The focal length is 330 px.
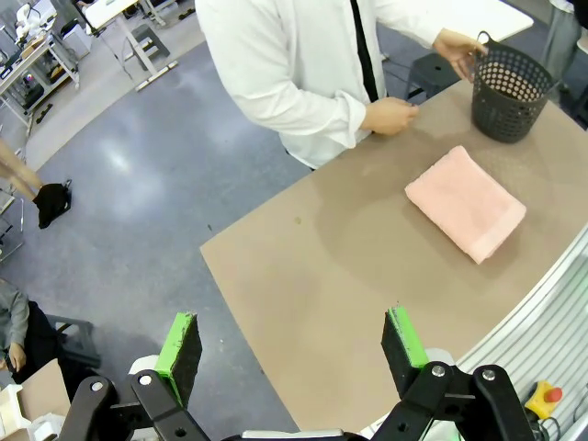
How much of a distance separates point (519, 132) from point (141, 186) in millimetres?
2275

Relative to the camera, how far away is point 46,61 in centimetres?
340.5

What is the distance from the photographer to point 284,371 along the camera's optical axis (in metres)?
0.683

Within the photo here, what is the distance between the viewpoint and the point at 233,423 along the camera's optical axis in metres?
1.440

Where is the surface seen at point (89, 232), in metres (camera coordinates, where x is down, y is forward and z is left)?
(0.053, 2.175, 1.523)

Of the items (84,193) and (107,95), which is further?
(107,95)

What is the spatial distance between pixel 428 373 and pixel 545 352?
90.0cm

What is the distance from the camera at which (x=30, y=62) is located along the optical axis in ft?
9.219

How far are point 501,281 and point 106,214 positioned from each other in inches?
95.84

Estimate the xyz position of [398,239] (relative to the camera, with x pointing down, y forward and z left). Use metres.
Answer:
(0.032, 0.760, -0.248)

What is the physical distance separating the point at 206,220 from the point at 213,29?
1.526m

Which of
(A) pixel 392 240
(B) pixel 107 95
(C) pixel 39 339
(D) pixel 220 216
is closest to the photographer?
(A) pixel 392 240

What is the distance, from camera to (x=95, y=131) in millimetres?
2757

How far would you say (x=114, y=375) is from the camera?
1.660 m

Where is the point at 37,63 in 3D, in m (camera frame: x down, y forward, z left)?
(-2.266, 3.254, 3.581)

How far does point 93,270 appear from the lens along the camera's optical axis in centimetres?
201.3

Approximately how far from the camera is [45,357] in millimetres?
1225

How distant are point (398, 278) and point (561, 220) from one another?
0.487 m

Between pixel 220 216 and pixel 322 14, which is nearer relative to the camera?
pixel 322 14

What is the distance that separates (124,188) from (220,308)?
49.85 inches

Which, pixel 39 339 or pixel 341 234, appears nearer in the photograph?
pixel 341 234

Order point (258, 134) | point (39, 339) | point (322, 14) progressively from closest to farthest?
point (322, 14), point (39, 339), point (258, 134)

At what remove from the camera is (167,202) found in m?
2.110
